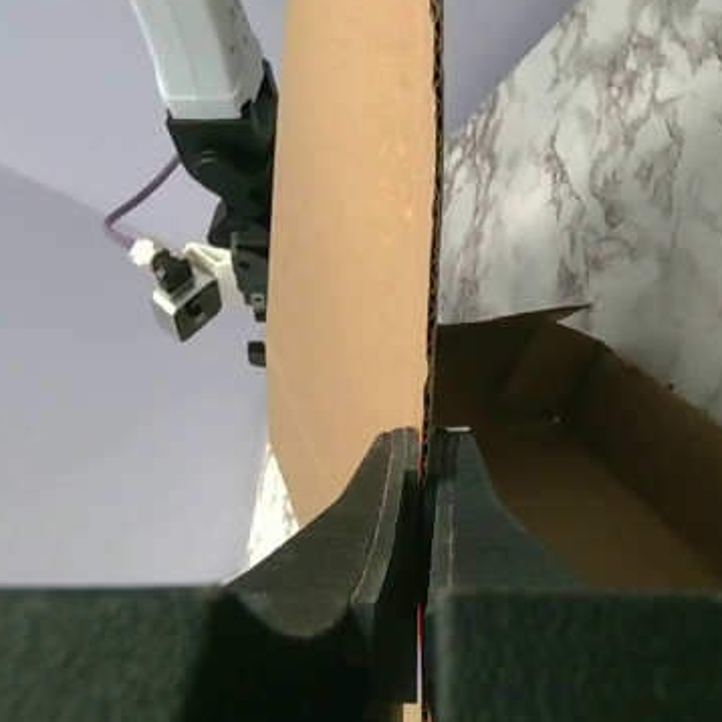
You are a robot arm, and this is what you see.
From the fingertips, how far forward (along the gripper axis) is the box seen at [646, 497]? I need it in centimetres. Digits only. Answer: 13.0
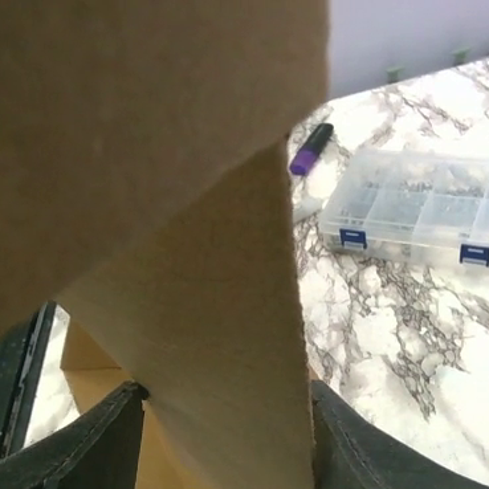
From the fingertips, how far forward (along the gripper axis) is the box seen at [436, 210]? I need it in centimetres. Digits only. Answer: 32.7
